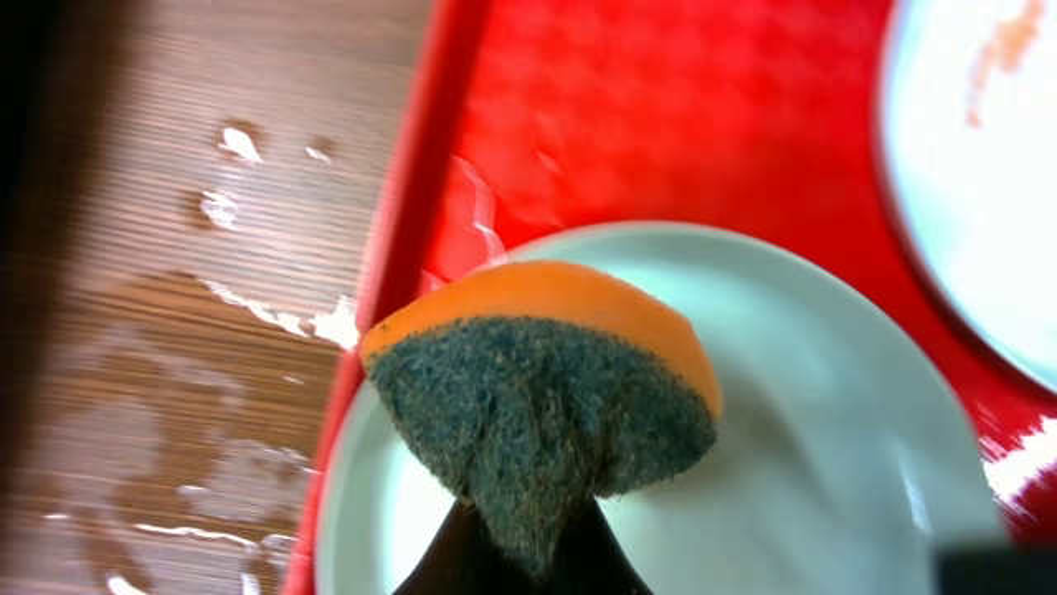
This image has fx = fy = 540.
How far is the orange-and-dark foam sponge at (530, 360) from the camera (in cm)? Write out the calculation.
True size ~ 4.0 cm
Endpoints: (469, 277), (626, 490)
Apparent size = sqrt((626 - 469)**2 + (490 - 277)**2) = 265 px
Depth = focal length * true size / apparent size = 540 * 4.0 / 265 = 8.2 cm
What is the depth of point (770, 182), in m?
0.174
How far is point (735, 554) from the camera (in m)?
0.165
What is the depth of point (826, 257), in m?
0.171
